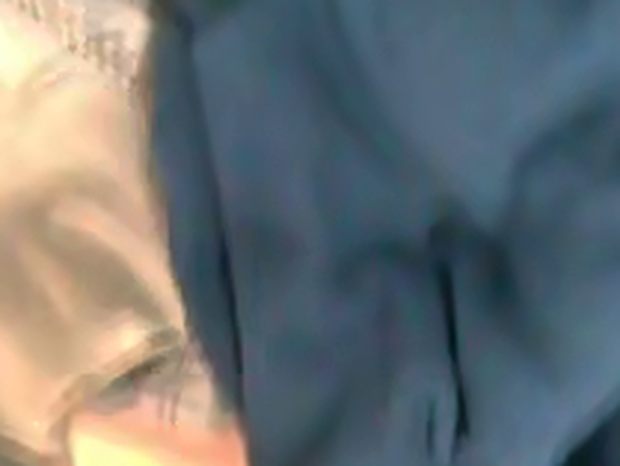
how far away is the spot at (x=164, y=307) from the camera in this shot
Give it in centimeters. 28.1 cm.
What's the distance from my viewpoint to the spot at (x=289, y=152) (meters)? 0.249 m.
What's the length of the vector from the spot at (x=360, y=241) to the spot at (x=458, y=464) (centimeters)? 6.7 cm.
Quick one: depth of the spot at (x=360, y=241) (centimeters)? 25.5 cm.
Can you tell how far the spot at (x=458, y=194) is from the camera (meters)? 0.255 m.
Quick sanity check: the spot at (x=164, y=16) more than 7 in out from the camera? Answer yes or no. Yes.
